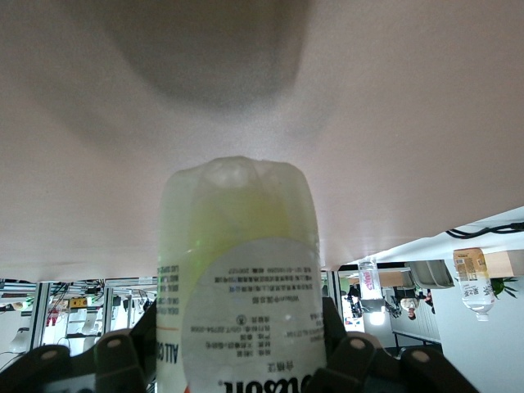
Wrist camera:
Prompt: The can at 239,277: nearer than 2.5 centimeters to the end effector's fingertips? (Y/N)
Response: N

